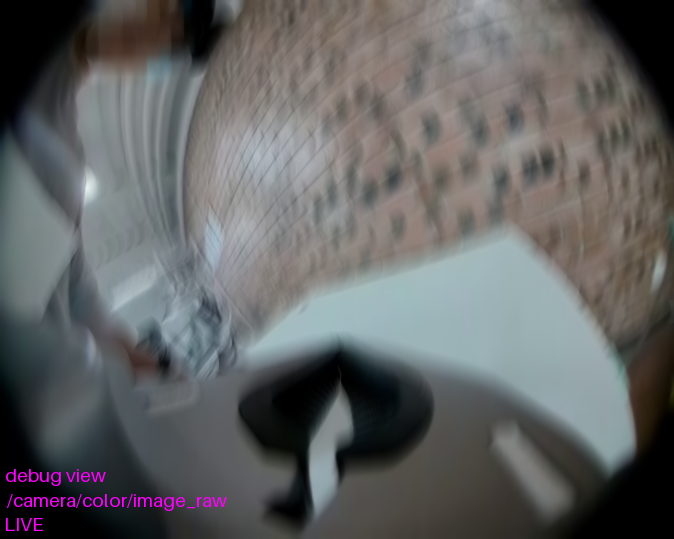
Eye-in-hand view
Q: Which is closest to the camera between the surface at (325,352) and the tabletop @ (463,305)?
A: surface at (325,352)
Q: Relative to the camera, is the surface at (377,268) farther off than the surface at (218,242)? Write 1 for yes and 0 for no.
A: 0
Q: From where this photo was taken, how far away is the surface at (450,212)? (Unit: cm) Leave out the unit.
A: 33.7
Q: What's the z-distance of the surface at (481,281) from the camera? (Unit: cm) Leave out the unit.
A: 21.2
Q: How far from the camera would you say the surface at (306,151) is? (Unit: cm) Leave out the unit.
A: 44.8
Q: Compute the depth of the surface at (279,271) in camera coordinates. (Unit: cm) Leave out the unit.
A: 86.0
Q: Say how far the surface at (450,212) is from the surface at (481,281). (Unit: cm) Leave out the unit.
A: 20.7
